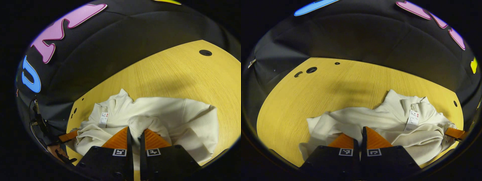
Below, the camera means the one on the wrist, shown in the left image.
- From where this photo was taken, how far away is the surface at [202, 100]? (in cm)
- About 10 centimetres.
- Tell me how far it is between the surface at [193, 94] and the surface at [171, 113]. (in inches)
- About 3 inches.
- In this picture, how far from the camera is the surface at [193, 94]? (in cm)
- About 12 centimetres.
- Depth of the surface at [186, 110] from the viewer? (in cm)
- About 11 centimetres.
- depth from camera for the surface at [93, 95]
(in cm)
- About 44 centimetres.
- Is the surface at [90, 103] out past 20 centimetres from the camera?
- Yes.
